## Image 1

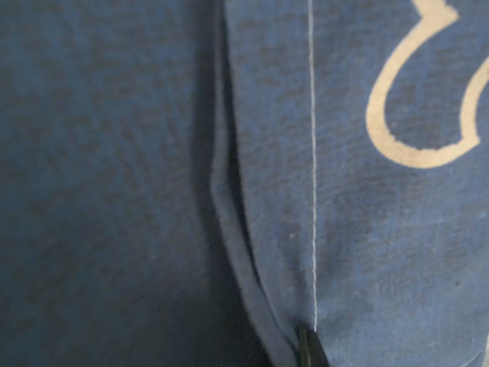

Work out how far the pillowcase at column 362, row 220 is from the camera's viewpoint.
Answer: 8.0cm.
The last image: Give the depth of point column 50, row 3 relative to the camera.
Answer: 5.1cm.
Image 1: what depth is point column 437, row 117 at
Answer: 6.9cm.
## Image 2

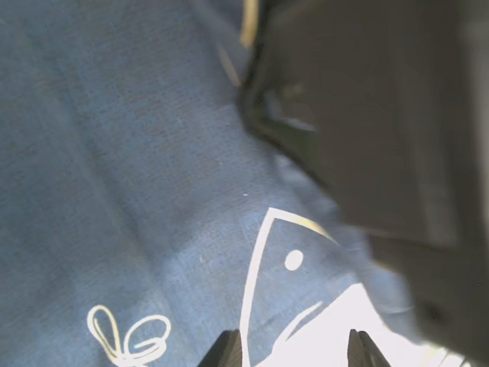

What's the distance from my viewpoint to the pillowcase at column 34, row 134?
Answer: 13.4cm.
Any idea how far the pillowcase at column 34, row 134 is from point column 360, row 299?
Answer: 20.9cm.
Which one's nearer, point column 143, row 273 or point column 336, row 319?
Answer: Point column 143, row 273.
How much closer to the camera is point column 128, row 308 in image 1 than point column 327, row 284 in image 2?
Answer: 12.1cm.
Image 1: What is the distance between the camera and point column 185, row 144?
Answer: 6.2cm.
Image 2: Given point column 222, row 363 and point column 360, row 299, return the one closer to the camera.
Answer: Point column 222, row 363.
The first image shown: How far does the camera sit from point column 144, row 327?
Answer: 7.1cm.
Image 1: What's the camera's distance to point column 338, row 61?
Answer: 5.9cm.
